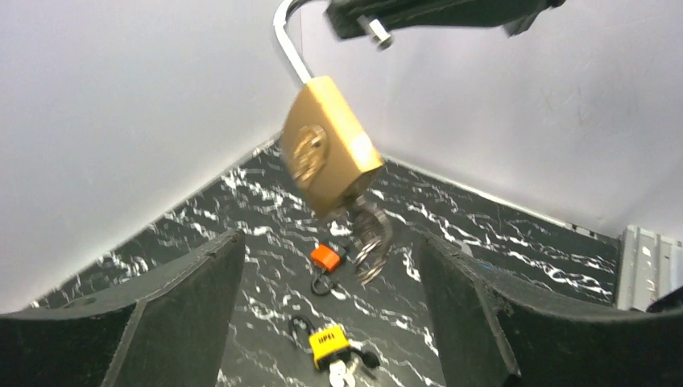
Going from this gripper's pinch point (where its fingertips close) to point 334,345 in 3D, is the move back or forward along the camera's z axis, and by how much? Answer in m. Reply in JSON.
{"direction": "forward", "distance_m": 0.282}

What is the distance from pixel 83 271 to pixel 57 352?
2.062ft

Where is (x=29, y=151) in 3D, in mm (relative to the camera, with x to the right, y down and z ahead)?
(-407, -61, 457)

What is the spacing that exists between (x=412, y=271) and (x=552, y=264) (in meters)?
0.233

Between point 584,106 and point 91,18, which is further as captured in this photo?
point 584,106

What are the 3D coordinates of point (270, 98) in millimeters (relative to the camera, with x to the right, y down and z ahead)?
(-150, -227, 806)

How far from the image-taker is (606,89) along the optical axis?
0.525 meters

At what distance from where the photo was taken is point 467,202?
2.212ft

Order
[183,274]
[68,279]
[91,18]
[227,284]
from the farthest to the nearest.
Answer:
[68,279], [91,18], [227,284], [183,274]

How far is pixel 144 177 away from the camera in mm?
610

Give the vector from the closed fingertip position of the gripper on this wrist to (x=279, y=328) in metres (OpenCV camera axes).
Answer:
(-0.075, 0.165, 0.332)

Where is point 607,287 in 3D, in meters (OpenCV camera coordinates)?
(0.420, 0.139, 0.530)

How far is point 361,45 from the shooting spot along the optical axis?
73.3 centimetres

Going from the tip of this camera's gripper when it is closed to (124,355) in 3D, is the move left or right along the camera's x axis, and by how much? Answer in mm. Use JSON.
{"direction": "left", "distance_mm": 38}

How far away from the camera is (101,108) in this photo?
51.1 cm

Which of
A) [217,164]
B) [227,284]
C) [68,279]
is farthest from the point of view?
[217,164]

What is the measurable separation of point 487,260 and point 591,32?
370 millimetres

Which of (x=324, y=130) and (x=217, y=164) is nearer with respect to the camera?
(x=324, y=130)

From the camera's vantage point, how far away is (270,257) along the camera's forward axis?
0.573 meters

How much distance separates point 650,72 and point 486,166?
284 mm

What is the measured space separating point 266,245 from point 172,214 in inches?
7.96

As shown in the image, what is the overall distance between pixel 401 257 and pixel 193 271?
1.655 feet

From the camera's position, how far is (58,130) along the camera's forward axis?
1.559 ft

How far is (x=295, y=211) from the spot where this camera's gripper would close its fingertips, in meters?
0.511

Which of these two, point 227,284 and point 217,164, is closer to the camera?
point 227,284

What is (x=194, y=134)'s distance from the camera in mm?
666

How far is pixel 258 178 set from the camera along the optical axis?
0.728 metres
